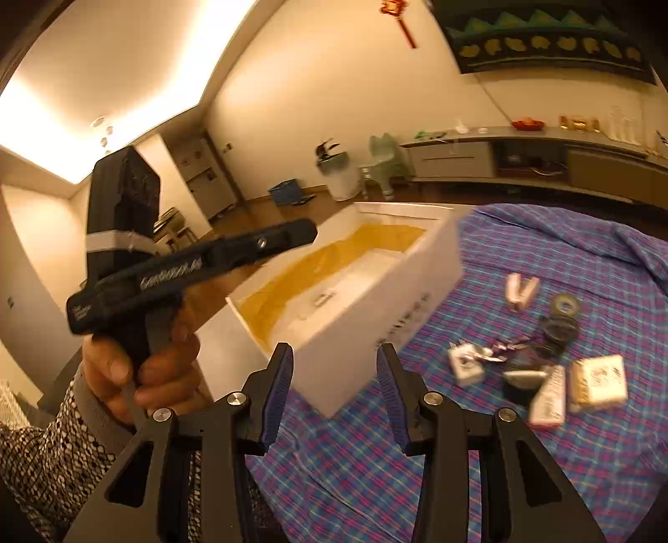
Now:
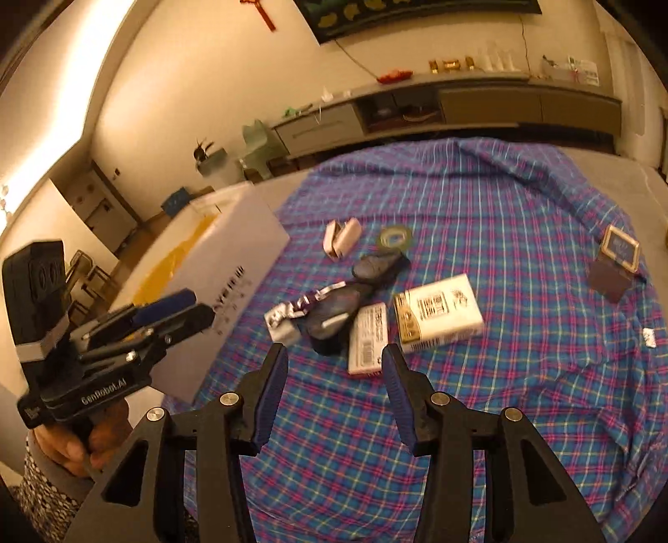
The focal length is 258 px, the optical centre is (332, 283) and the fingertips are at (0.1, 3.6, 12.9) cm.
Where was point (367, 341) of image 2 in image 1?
[548, 397]
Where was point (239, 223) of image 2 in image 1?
[440, 248]
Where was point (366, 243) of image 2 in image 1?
[541, 303]
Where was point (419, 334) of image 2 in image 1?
[590, 398]
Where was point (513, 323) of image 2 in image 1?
[637, 402]
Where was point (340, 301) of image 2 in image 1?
[533, 356]
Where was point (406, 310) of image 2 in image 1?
[582, 376]
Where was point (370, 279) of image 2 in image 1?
[559, 342]
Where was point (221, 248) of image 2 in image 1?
[422, 267]
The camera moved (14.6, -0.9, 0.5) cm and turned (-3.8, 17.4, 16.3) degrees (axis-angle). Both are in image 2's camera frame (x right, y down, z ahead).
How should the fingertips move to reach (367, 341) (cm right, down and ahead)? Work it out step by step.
In image 1: (548, 397)
Lens distortion: too large to triangulate
Depth by eye ~ 23.1 cm
Right of the camera = (x - centre x) * depth / focal length = (367 - 332) * 23.1 / 258 = 3.1 cm
Down from the camera = (y - centre y) * depth / focal length = (341 - 283) * 23.1 / 258 = 5.2 cm
From the fingertips = (right, down, depth) - fingertips = (3.1, 5.2, 23.1) - (0.1, 3.6, 12.9) = (3.0, 1.6, 10.2) cm
Would the fingertips close on that exact spot? no
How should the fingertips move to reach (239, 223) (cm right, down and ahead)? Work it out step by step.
In image 1: (440, 248)
Lens distortion: too large to triangulate
Depth by eye ~ 32.9 cm
Right of the camera ~ -12.8 cm
Down from the camera ~ -8.2 cm
From the fingertips = (right, down, depth) - fingertips = (-12.8, -8.2, 32.9) - (0.1, 3.6, 12.9) = (-12.9, -11.8, 20.0) cm
Would the fingertips close on that exact spot? no
